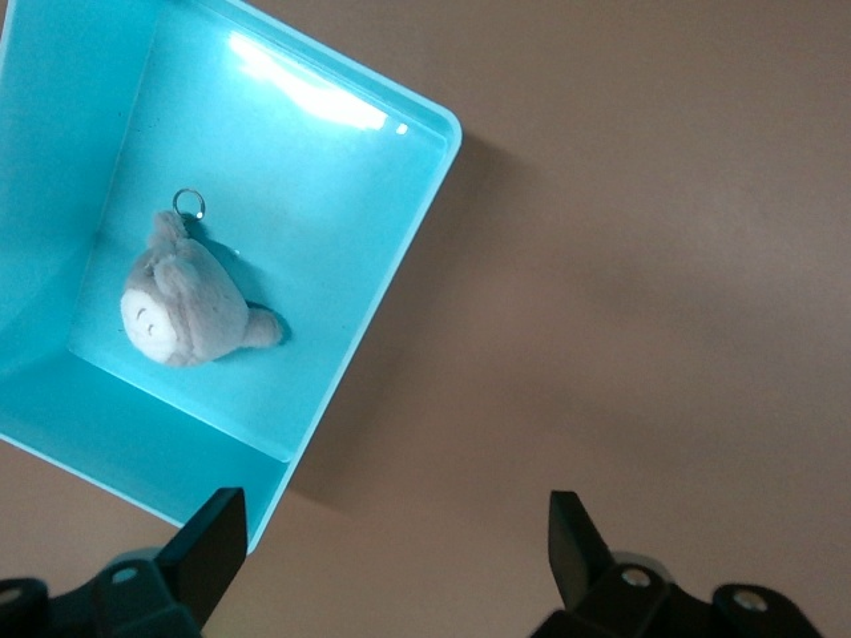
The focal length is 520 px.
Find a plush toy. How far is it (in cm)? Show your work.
Position in the image: (188, 315)
Edges: (140, 350), (225, 271)
Apparent size = sqrt((225 - 140)^2 + (350 - 271)^2) = 116 px
Actual size: about 8.0 cm
Depth = focal length * actual size / apparent size = 520 * 8.0 / 116 = 35.9 cm
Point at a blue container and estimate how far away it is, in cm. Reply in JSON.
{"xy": [134, 100], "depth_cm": 37.1}
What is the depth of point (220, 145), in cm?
37.5
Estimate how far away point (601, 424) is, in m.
0.412
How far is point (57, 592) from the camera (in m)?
0.527
